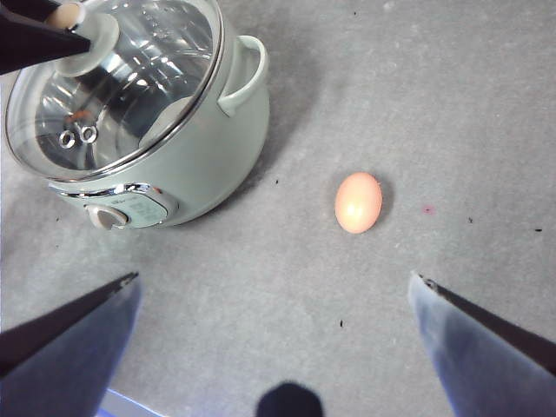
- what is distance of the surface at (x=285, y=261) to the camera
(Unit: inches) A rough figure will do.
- About 15 inches.
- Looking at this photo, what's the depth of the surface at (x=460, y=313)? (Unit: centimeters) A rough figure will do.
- About 10 centimeters.
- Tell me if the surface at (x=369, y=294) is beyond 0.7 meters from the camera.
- No.
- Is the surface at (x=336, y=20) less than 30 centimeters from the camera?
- No.
